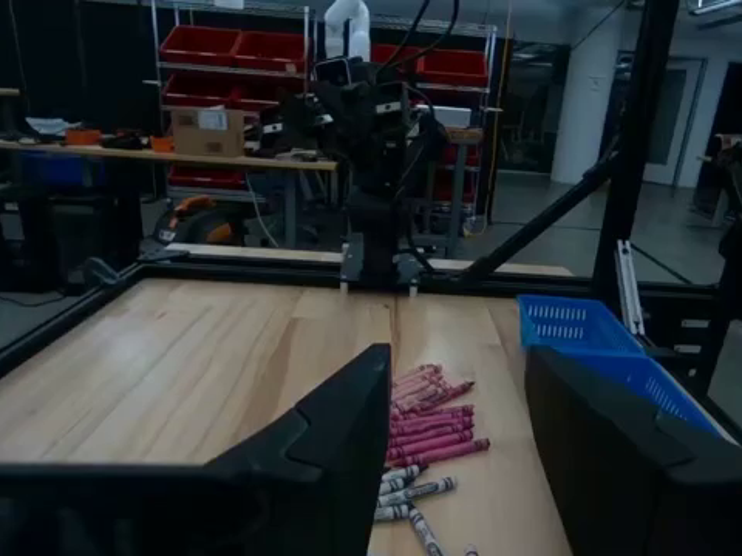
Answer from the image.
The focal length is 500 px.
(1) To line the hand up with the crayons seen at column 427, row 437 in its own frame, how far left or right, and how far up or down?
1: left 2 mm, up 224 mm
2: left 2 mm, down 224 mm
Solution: 2
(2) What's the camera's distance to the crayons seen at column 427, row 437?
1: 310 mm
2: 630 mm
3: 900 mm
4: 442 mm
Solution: 4
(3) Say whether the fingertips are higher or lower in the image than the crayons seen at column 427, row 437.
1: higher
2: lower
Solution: 1
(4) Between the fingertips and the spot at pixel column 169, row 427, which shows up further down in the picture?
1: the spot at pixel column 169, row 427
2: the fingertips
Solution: 1
